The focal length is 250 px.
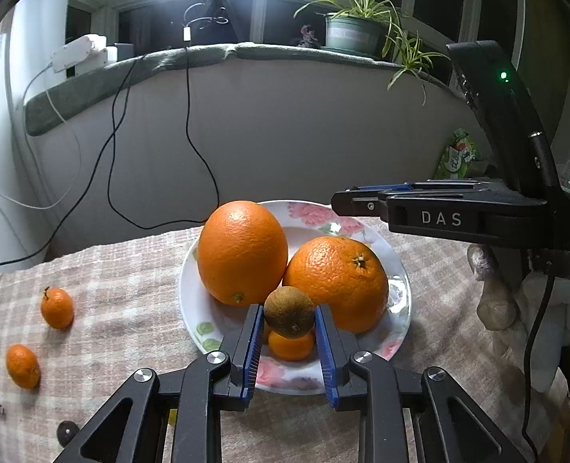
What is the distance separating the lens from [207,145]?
0.46m

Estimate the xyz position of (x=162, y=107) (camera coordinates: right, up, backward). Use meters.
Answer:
(-0.222, 0.229, -0.368)

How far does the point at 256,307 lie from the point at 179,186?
0.45m

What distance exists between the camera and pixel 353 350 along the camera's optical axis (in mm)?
82

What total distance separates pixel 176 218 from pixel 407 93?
66.4 centimetres

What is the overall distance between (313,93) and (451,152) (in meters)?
0.56

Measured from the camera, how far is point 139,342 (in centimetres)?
15.3

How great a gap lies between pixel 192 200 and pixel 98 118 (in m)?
0.28

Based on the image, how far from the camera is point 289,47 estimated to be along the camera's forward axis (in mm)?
377

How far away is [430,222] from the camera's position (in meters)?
0.10

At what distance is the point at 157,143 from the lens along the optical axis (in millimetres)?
408

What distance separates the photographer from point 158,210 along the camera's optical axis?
0.50 meters

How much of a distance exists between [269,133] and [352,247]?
1.312 ft

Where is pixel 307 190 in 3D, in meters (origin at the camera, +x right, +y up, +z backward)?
(0.056, 0.105, -0.624)

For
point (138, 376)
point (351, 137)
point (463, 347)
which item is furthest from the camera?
point (351, 137)

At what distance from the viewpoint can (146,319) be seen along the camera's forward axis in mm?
169

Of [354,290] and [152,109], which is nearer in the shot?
[354,290]

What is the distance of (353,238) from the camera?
0.737 feet

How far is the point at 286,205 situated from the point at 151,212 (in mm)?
393

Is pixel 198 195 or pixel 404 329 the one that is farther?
pixel 198 195

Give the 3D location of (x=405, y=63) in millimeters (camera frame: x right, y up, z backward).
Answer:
(232, 335, -356)

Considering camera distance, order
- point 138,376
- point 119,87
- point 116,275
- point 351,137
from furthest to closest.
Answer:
point 351,137 > point 119,87 > point 116,275 > point 138,376

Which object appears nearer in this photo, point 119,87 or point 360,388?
point 360,388
